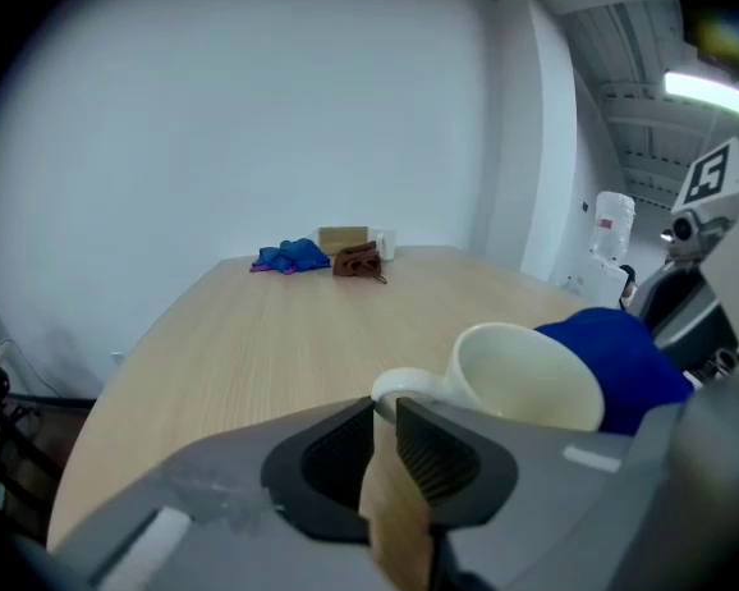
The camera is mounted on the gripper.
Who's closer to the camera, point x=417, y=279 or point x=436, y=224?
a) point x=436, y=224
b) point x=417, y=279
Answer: b
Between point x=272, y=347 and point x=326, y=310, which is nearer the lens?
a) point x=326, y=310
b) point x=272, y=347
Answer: b
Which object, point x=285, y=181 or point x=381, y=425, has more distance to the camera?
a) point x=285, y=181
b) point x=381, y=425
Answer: a
